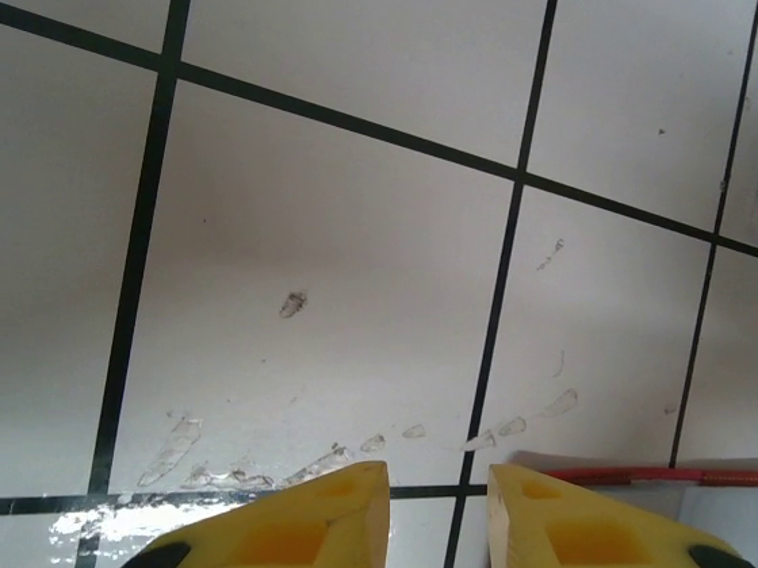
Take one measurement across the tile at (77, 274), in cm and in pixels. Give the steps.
True size ~ 9.5 cm
Edge pixels: (77, 50), (77, 491)
Size in the image = 491 - 50 = 441 px
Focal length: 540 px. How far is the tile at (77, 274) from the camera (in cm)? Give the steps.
Depth = focal length * true size / size in the image = 540 * 9.5 / 441 = 11.6 cm
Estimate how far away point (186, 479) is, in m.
0.129
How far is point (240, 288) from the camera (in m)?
0.131
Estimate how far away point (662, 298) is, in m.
0.202
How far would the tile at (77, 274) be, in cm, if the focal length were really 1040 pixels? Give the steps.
Depth = focal length * true size / size in the image = 1040 * 9.5 / 441 = 22.4 cm
